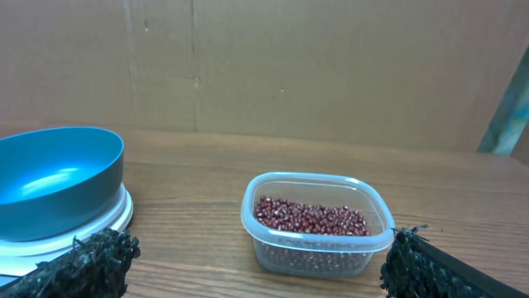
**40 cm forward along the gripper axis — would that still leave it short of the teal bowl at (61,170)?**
no

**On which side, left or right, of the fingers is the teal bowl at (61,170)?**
left

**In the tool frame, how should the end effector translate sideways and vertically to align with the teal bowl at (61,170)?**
left by 27.7 cm / down by 10.8 cm

